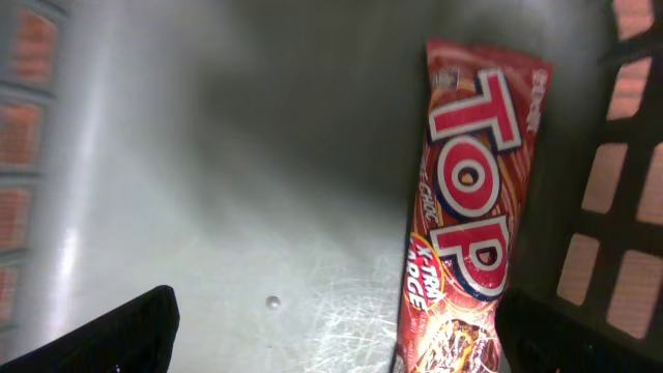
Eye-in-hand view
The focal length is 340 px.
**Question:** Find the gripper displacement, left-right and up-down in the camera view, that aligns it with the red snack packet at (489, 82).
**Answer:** right by 66 mm, up by 50 mm

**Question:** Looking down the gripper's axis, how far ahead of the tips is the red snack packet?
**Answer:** roughly 76 mm

